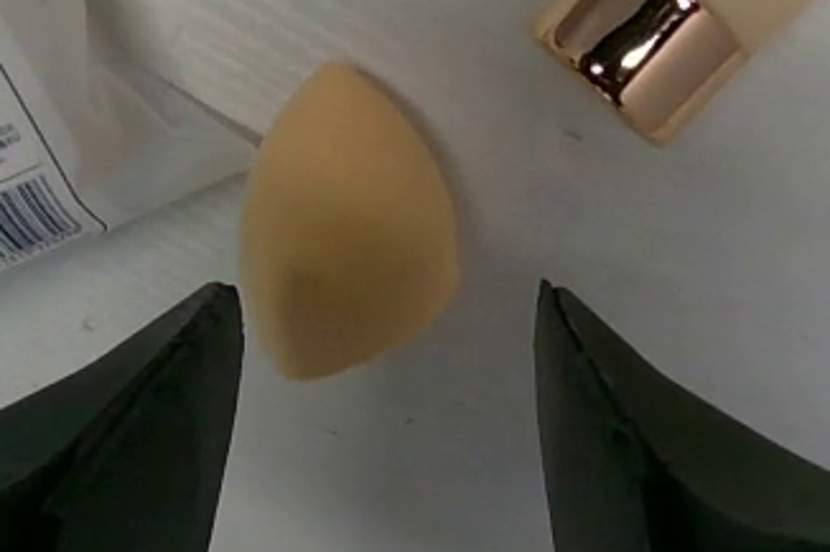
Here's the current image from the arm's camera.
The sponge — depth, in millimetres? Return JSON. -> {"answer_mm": 174}
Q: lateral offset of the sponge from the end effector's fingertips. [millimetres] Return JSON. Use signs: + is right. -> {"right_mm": -7}
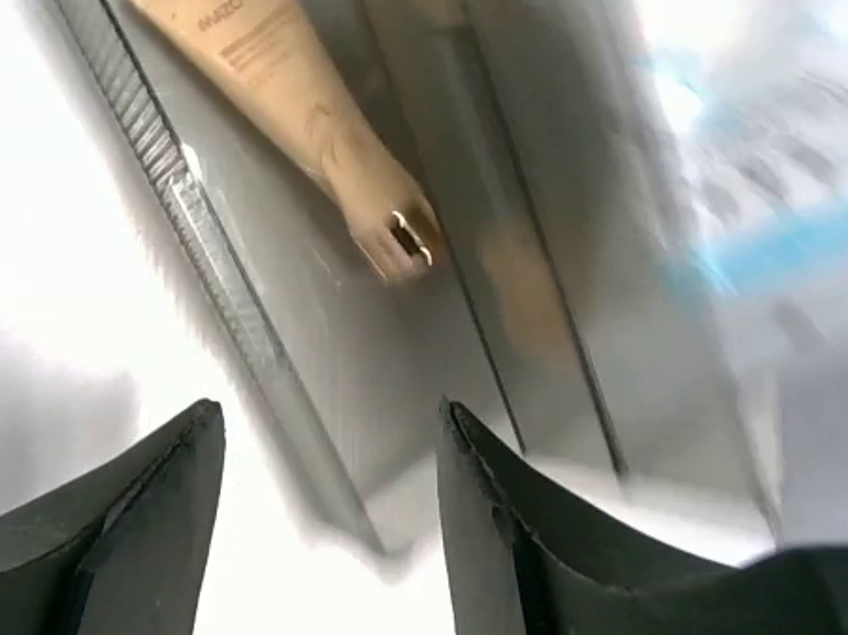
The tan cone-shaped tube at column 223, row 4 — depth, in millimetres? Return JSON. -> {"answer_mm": 270}
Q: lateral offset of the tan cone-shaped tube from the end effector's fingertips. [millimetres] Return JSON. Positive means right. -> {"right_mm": -45}
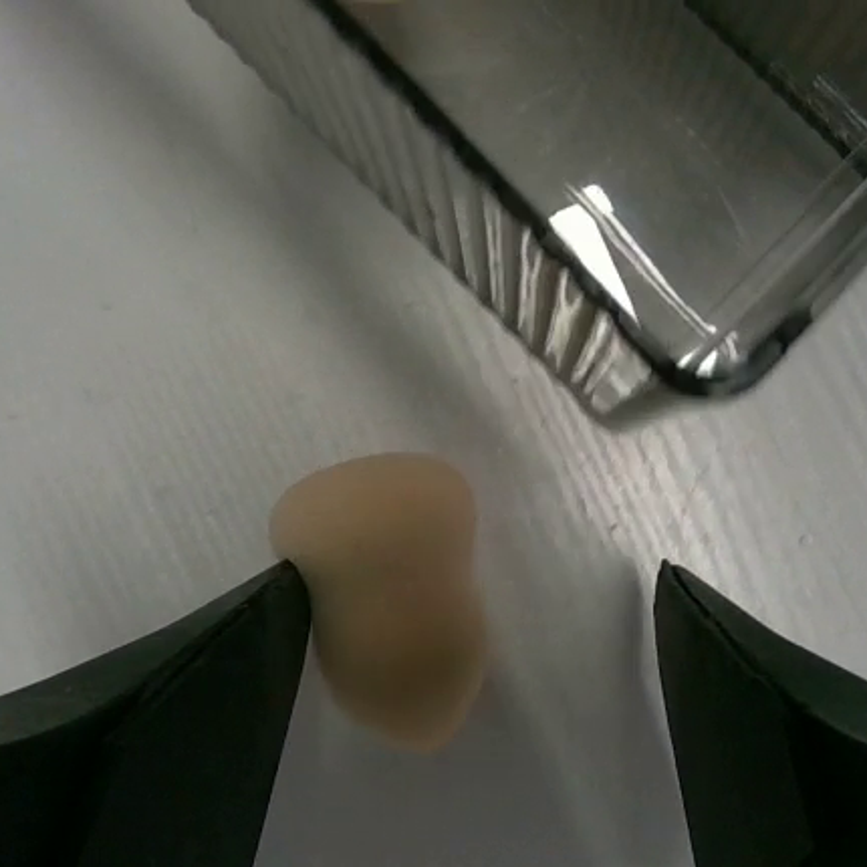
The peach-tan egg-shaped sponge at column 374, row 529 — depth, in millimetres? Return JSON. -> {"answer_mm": 158}
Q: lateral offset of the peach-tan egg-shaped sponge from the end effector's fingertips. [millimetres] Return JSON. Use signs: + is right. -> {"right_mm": -22}
